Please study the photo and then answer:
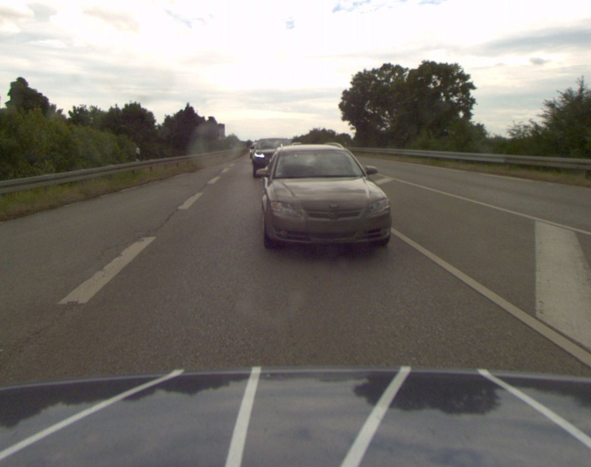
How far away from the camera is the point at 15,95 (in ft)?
105

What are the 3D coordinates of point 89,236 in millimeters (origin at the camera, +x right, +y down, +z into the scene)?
(-3770, 57, 7874)

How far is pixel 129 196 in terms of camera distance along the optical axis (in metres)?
13.3

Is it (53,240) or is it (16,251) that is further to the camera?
(53,240)

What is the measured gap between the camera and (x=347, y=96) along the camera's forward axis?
47879 millimetres

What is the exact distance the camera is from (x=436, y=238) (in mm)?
7535

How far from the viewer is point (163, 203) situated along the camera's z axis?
11.8 meters

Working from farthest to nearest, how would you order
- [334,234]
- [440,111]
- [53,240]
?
[440,111] > [53,240] > [334,234]

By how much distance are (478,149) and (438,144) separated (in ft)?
37.7

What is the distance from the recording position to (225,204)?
37.6 ft

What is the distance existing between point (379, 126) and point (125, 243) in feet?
141

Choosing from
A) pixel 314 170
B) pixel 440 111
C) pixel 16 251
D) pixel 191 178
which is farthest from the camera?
pixel 440 111

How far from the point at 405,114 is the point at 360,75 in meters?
10.5

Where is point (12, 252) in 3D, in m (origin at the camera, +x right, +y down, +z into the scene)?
(-4.55, 0.30, 6.88)

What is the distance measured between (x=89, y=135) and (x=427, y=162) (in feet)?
90.2

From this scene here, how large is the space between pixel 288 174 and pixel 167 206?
4.03 m

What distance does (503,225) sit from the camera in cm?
844

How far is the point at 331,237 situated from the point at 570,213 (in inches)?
248

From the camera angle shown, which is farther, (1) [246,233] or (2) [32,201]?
(2) [32,201]

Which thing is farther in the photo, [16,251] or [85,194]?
[85,194]

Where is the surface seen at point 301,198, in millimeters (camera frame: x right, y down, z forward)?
(49, -488, 6033)

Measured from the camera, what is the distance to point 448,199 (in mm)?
11645

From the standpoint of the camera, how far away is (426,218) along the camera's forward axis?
360 inches
